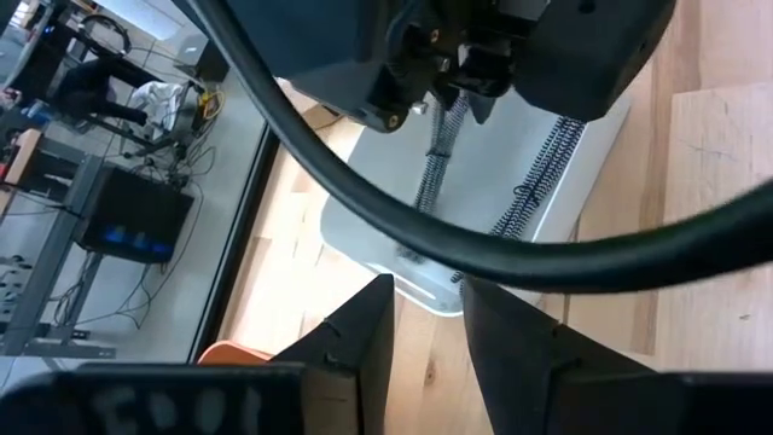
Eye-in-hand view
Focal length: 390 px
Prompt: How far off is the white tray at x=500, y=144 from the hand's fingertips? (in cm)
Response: 20.3 cm

